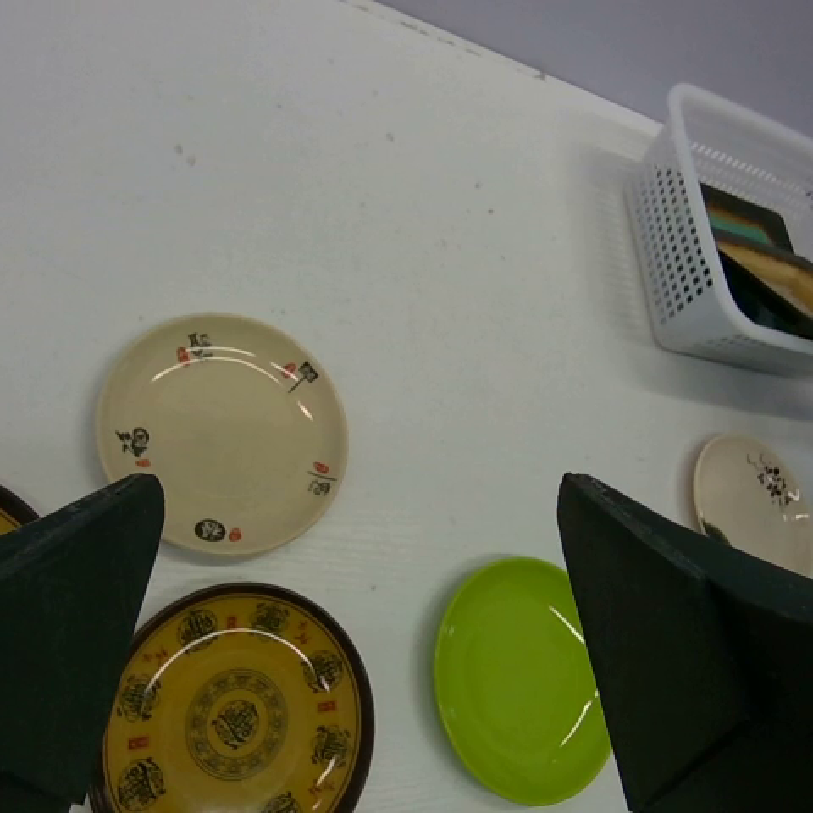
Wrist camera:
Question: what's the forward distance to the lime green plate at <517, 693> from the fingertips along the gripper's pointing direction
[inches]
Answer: approximately 1.9in

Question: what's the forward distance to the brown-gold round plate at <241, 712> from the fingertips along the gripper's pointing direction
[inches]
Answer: approximately 0.7in

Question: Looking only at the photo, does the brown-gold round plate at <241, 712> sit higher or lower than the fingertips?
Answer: lower

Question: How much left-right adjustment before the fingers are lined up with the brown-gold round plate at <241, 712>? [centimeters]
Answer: 7.0cm left

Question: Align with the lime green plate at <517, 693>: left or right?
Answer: right

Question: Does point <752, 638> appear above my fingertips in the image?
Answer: no

